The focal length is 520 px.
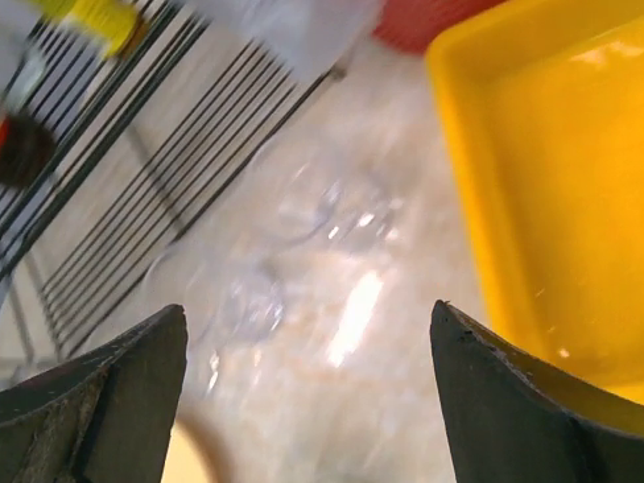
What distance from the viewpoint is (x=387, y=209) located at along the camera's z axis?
0.410 meters

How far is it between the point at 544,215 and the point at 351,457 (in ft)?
0.732

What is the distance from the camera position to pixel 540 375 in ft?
0.305

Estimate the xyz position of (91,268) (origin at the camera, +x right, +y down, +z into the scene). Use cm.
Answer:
(-26.0, 3.1, 58.2)

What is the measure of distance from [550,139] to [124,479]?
0.341m

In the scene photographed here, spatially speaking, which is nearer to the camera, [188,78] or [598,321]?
[598,321]

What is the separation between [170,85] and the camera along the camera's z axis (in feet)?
1.867

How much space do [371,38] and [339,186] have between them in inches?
5.25

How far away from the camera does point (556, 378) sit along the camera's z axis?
0.302 ft

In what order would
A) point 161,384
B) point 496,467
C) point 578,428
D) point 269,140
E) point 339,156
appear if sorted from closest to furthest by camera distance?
point 578,428
point 496,467
point 161,384
point 339,156
point 269,140

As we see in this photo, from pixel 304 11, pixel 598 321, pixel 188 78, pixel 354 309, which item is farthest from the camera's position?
pixel 188 78

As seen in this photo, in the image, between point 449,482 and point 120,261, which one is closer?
point 449,482

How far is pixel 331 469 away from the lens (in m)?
0.392

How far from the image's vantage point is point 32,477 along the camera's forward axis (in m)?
0.067

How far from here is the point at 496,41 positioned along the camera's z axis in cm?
34.1

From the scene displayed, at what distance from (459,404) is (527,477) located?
0.122 feet

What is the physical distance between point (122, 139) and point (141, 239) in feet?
0.433

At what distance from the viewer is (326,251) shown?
16.98 inches

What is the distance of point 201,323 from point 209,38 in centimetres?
30.1

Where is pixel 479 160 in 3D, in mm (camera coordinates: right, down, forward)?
(103, -53, 336)

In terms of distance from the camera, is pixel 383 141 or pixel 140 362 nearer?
pixel 140 362

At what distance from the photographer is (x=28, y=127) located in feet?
1.292

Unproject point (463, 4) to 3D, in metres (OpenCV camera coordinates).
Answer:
(0.092, -0.153, 0.333)
